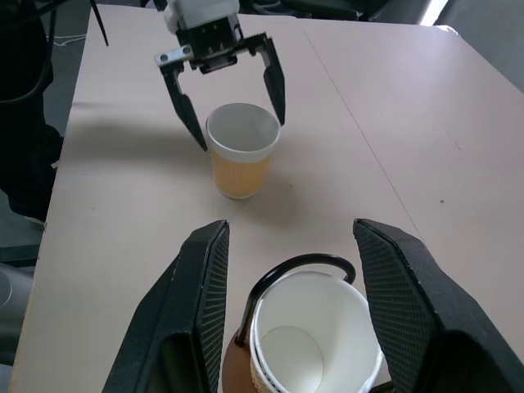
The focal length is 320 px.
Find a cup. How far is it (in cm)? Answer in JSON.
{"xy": [242, 130], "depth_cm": 33.6}
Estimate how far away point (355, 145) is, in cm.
43.9
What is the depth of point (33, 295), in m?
0.271
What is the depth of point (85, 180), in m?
0.348
